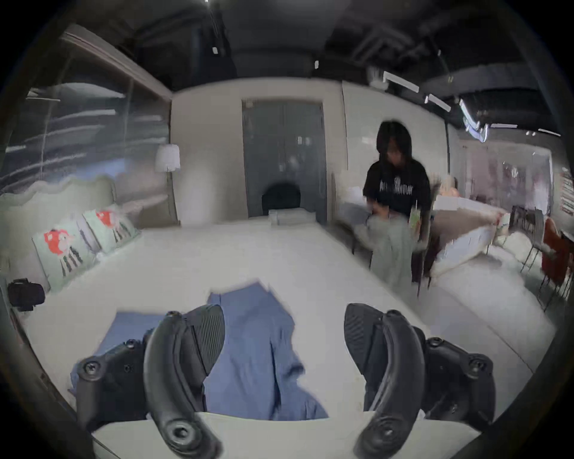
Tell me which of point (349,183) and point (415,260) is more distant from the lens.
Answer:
Point (349,183)
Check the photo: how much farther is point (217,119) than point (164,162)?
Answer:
2.0 ft
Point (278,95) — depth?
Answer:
7.8 ft
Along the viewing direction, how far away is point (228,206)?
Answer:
9.2 ft
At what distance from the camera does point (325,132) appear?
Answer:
8.8 ft
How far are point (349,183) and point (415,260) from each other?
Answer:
6.8 ft
